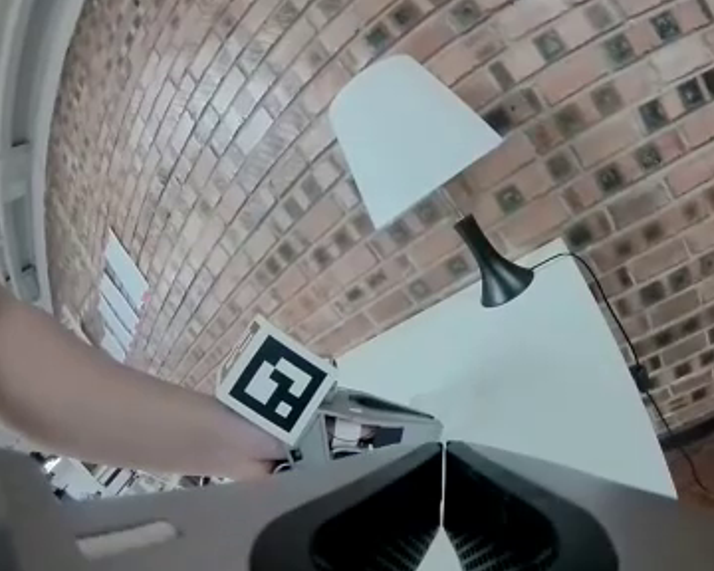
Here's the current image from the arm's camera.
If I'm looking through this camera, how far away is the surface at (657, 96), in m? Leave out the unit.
0.276
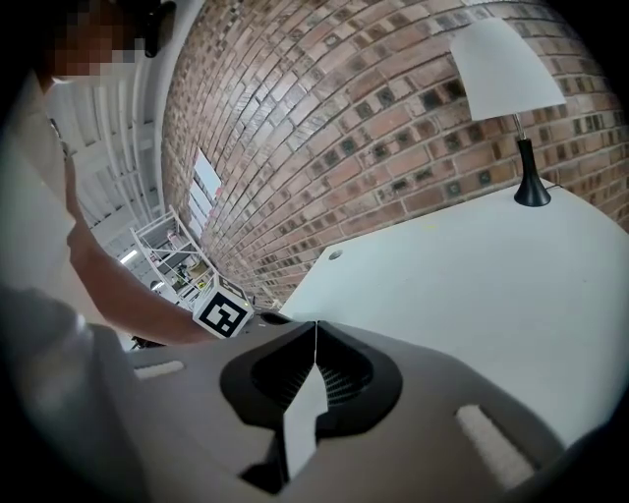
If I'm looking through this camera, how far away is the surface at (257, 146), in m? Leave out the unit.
0.525
